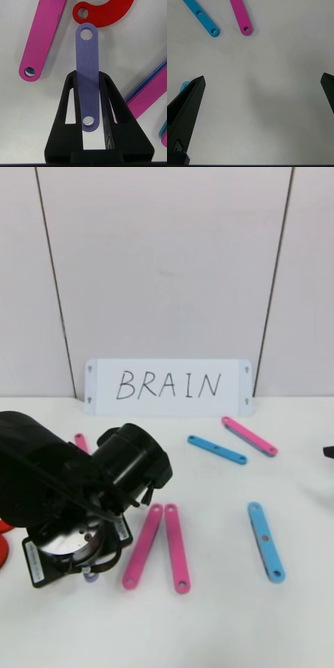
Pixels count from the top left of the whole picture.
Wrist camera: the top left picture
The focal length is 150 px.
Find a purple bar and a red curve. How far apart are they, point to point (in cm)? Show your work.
Purple bar: at (87, 76), depth: about 12.1 cm
Red curve: at (106, 12), depth: about 13.0 cm
Offset across the image: about 5.9 cm
Depth offset = 13.0 - 12.1 = 0.9 cm
Straight-line distance = sqrt(offset across the image^2 + depth offset^2) = sqrt(5.9^2 + 0.9^2) = 6.0 cm
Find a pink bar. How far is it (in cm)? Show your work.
Position in the image: (42, 39)
Edge pixels: (29, 34), (52, 42)
Apparent span = sqrt((52 - 29)^2 + (42 - 34)^2) = 24 px
True span: about 2.0 cm
Depth = focal length * true span / apparent span = 150 * 2.0 / 24 = 12.5 cm
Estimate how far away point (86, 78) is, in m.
0.121
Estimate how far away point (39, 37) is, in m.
0.127
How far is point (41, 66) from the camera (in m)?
0.135
